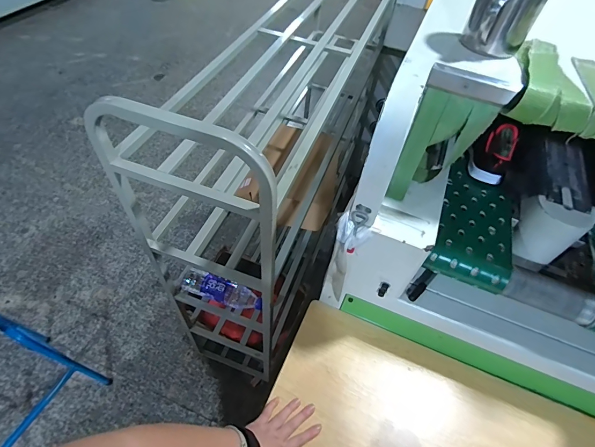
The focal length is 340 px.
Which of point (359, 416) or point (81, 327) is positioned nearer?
point (359, 416)

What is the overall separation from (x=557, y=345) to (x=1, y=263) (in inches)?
82.76

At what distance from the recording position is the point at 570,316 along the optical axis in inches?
22.03

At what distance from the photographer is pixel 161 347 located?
4.551 ft

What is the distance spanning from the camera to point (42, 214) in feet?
5.84

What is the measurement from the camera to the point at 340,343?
28.83 inches

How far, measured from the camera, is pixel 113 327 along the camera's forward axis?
144.3 centimetres

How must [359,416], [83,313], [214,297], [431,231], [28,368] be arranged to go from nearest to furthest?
[431,231] → [359,416] → [214,297] → [28,368] → [83,313]

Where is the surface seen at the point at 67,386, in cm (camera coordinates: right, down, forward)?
(-86.3, 61.2, 127.7)

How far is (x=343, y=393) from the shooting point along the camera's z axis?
2.186ft

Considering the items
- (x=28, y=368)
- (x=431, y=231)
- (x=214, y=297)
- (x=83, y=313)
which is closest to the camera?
(x=431, y=231)

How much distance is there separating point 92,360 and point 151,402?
31.1 centimetres

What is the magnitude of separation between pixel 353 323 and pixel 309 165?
583 millimetres

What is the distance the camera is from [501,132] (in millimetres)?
685

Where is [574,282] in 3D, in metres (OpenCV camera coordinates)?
(0.553, 0.118, 0.676)

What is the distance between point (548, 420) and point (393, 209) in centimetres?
54.9

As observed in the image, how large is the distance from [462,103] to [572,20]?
1434 mm

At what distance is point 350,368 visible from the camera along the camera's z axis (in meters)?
0.70

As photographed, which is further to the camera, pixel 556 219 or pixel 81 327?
pixel 81 327

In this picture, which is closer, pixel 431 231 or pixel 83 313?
pixel 431 231

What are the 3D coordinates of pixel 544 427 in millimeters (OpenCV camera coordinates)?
(482, 398, 662)

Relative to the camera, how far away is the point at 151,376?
52.36 inches

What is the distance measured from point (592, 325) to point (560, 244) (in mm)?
146
